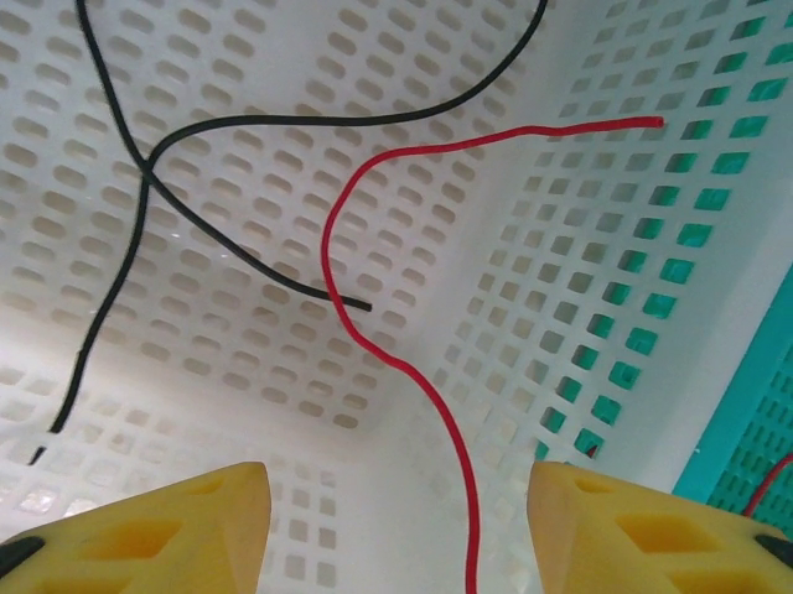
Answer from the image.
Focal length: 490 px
Moving sideways at a steady speed, the teal basket at <761, 392> would exit the picture quickest by heading which way, left or right?
right
If the robot shifts sideways to the camera's left, does it go toward or away from the teal basket at <761, 392>?
away from
